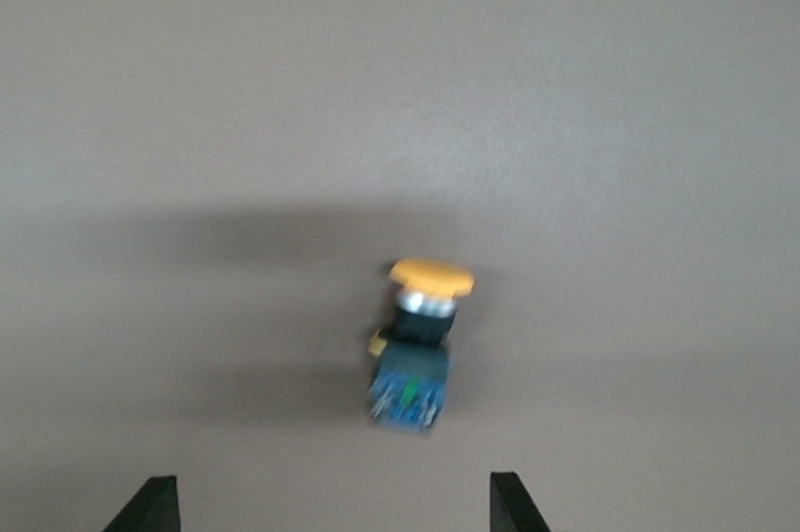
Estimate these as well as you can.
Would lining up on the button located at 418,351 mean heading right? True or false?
true
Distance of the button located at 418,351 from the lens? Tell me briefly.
Approximately 10.2 inches.
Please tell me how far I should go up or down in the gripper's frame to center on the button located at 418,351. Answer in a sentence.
Shift 0.8 inches up to line up.
